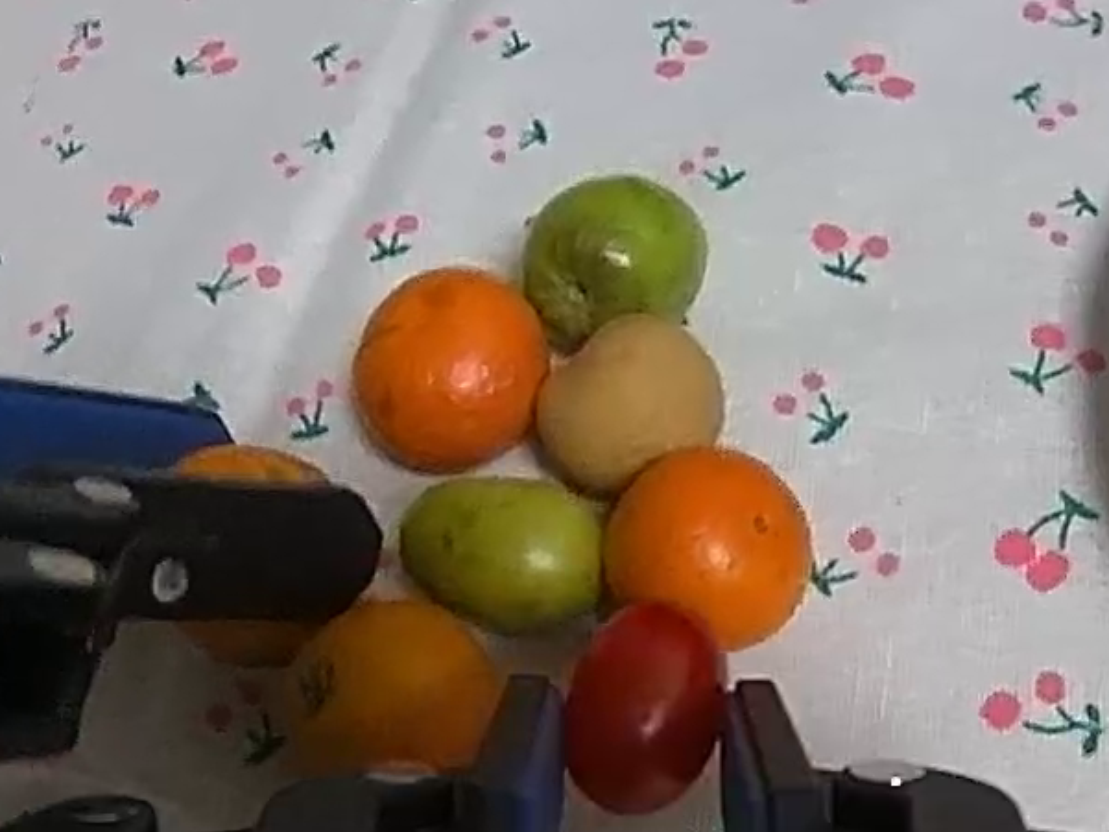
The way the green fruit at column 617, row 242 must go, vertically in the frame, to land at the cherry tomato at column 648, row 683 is down.
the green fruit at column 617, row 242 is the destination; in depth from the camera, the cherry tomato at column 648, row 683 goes farther
